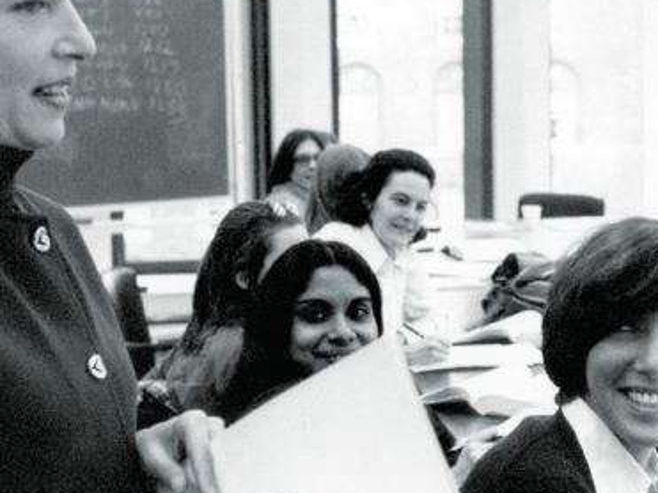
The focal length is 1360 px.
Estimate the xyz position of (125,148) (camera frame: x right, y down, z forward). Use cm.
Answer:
(-91, -44, 618)

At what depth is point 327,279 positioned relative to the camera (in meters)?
2.68

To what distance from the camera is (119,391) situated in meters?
1.19

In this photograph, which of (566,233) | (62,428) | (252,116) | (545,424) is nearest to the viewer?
(62,428)

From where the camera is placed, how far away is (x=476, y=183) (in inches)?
331

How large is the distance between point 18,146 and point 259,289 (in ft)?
5.40

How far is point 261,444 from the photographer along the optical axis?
111cm

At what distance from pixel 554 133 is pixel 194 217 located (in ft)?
8.62

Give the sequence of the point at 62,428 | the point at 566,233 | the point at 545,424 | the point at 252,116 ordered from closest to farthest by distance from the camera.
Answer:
the point at 62,428
the point at 545,424
the point at 566,233
the point at 252,116

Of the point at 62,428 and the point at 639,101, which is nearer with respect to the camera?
the point at 62,428

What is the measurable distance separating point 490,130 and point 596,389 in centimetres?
682

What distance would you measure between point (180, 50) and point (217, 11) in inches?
12.0

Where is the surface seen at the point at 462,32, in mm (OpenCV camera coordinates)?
(821, -1318, 8370)

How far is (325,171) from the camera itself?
4.59 metres

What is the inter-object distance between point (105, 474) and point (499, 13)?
7.38 m

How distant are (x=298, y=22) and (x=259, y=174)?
0.95 meters

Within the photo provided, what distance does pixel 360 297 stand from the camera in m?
2.69

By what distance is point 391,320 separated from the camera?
3.92 m

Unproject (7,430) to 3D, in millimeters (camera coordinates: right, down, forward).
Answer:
(-239, 137, 1029)

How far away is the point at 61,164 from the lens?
19.6 ft

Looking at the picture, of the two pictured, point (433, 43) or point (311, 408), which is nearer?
point (311, 408)

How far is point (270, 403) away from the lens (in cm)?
116

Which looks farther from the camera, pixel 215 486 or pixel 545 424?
pixel 545 424
